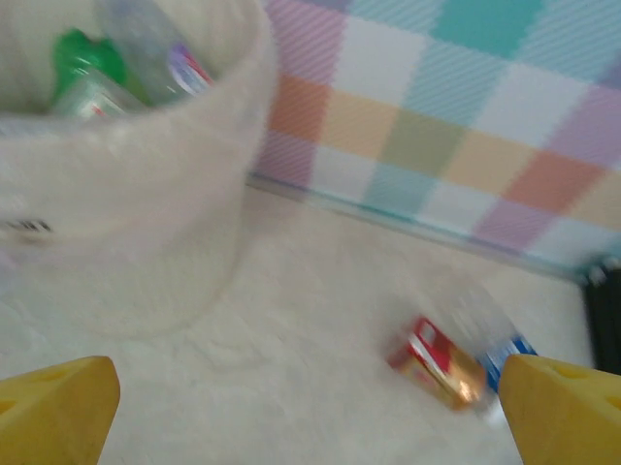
Query: Looking at this frame, how far are the fingertips from the bin near 127,223?
Options: 187 millimetres | 120 millimetres
Result: 187 millimetres
Query: How far forward of the tool tip is the red gold can near 441,361, along the tool axis?
Options: 351 millimetres | 225 millimetres
Result: 225 millimetres
Query: Does the red gold can near 441,361 lie on the left-hand or right-hand side of the gripper?
Options: left | right
Result: right
